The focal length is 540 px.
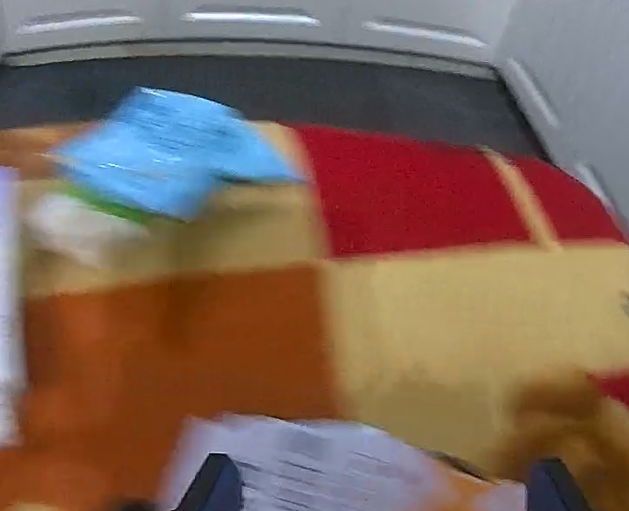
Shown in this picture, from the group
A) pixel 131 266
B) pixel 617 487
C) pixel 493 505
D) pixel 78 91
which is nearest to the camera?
pixel 493 505

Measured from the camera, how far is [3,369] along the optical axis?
0.152 m

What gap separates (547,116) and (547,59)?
0.147 meters

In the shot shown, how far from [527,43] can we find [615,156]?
49.3 cm

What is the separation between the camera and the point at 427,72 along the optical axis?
144.1cm

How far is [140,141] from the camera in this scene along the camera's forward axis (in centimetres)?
24.0

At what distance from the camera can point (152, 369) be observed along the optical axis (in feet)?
0.696

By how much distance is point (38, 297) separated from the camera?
0.228 m

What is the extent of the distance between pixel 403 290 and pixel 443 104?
1.200 metres

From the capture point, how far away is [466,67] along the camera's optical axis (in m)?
1.446

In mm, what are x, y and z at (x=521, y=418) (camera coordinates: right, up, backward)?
(90, -70, -216)

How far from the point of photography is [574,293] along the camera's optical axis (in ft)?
0.880

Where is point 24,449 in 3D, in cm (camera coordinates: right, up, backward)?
(-11.8, -7.1, -18.2)

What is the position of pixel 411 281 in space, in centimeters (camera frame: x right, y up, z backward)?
(4.7, -1.2, -25.8)

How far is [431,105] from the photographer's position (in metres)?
1.328

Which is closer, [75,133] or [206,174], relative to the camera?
[206,174]

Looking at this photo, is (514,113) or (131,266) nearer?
(131,266)

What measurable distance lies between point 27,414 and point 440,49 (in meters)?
1.434

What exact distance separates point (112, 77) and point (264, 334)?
124.3 cm

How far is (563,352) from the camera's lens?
0.241m

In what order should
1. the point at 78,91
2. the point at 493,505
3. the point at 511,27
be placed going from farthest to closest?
the point at 511,27
the point at 78,91
the point at 493,505

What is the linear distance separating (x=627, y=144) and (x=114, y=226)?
0.983 metres
